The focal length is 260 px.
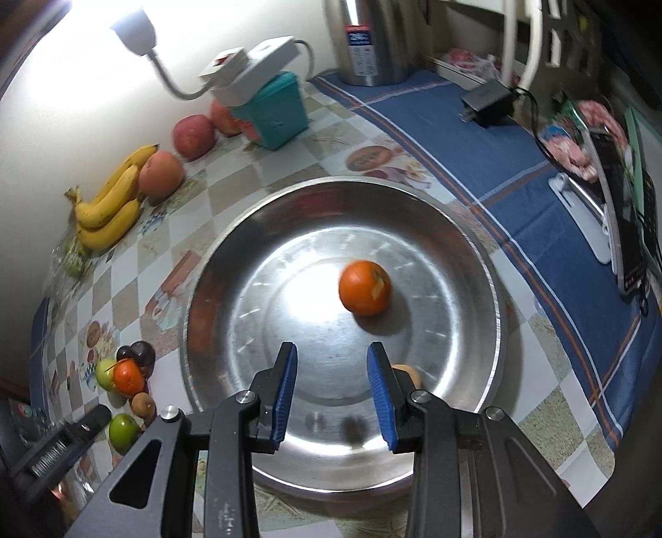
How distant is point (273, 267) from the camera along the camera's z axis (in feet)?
0.701

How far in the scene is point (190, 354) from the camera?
168 mm

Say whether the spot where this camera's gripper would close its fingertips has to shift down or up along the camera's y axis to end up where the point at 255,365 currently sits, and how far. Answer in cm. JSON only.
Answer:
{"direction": "down", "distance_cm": 2.6}

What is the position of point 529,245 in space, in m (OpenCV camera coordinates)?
(0.176, -0.035, 0.171)

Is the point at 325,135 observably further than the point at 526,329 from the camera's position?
Yes

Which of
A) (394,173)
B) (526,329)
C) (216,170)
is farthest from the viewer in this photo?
(216,170)

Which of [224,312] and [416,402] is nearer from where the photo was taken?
[416,402]

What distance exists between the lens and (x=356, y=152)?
0.251m

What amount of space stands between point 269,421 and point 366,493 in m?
0.094

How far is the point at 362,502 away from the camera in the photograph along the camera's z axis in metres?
0.128

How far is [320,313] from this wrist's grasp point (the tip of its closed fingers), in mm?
64

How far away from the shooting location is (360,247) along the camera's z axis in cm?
20.3

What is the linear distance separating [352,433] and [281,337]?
0.295 feet

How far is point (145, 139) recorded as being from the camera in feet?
1.025

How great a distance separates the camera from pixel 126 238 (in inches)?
11.62

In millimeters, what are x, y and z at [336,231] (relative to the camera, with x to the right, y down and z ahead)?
(6, -45, 212)

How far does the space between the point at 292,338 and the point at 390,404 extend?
0.122m

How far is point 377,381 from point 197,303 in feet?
0.515

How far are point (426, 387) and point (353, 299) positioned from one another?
0.079 metres

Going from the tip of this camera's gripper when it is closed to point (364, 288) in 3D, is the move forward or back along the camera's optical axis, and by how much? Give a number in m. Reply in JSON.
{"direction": "forward", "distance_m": 0.036}

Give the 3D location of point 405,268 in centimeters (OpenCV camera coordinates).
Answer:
(5.8, -1.3, 18.9)

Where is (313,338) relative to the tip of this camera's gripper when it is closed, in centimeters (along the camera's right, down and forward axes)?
(-1.3, 0.3, 5.5)

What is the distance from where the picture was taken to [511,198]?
0.192 metres

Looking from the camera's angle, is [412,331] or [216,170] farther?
[216,170]

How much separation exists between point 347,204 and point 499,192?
15.4cm

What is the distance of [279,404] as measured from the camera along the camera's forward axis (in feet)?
0.254

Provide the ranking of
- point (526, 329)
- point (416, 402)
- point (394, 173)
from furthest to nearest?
point (394, 173) → point (526, 329) → point (416, 402)
